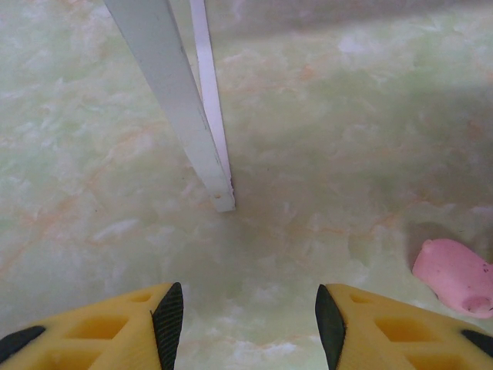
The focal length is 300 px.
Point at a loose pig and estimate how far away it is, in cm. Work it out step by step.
Position in the image: (454, 276)
Opposite edges: (444, 303), (473, 252)
Size in pixels = sqrt((473 - 444)^2 + (303 - 252)^2) = 59 px
Physical size ≈ 3.2 cm
Distance = focal length * physical size / size in pixels = 300 * 3.2 / 59 = 16.3 cm
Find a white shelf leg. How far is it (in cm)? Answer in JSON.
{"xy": [189, 123], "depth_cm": 9.7}
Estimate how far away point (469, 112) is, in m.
0.212
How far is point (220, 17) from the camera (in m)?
0.249
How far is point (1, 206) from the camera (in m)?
0.203
